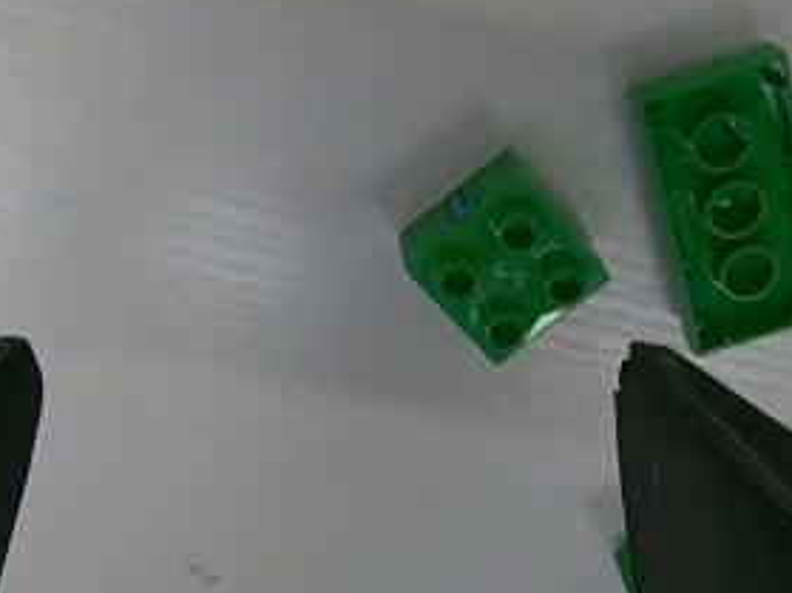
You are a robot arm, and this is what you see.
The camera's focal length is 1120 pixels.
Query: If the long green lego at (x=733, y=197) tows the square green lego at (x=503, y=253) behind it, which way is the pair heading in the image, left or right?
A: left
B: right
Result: B
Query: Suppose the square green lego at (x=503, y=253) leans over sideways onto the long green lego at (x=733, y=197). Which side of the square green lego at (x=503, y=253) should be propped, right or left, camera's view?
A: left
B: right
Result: B
